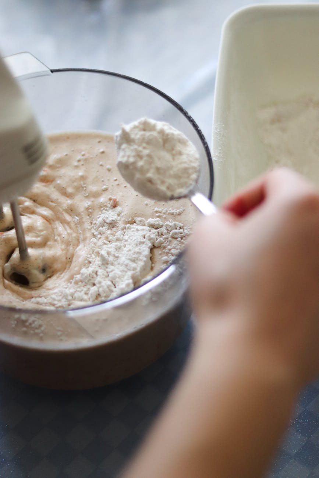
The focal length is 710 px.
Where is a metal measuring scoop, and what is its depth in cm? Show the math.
Location: (159, 163)
Endpoints: (121, 127), (216, 211)
Size in pixels = √((216 - 121)² + (211 - 127)²) = 127 px
Real size ≈ 8.0 cm
Distance = focal length · real size / size in pixels = 710 · 8.0 / 127 = 44.7 cm
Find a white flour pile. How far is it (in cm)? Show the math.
Location: (119, 258)
Endpoints: (43, 305), (179, 212)
Size in pixels = √((179 - 43)² + (305 - 212)²) = 165 px
Real size ≈ 11.4 cm
Distance = focal length · real size / size in pixels = 710 · 11.4 / 165 = 49.1 cm
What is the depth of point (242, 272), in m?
0.347
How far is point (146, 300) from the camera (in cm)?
43.7
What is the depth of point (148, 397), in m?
0.496
